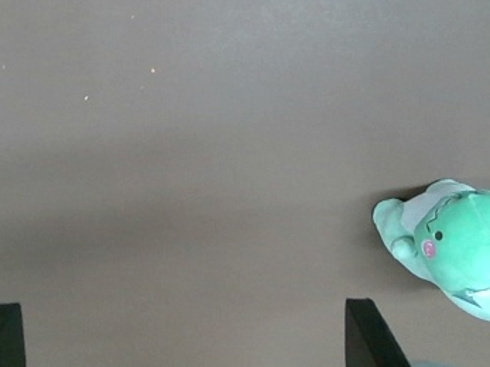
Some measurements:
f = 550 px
Does the plush toy appear on the right-hand side relative to the gripper? Return a boolean.
true
If I'm looking through this camera, how far away is the plush toy, in inches?
17.8 inches
